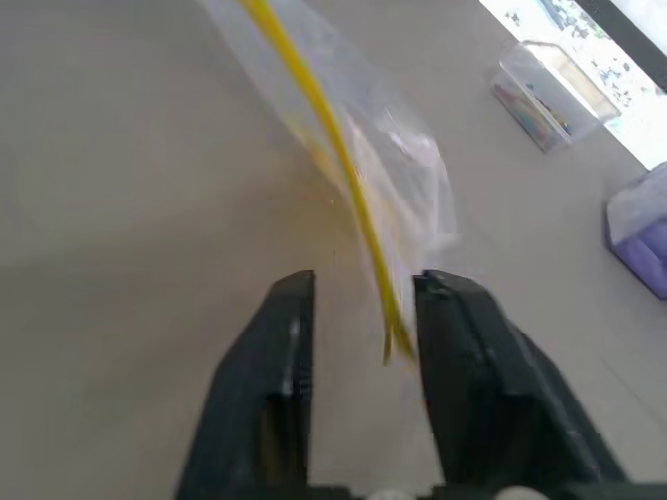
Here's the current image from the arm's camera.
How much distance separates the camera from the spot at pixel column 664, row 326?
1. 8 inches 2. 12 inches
2.
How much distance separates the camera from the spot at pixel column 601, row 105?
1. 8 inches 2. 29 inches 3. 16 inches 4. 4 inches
3.
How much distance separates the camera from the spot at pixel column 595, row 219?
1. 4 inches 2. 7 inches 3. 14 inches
3.
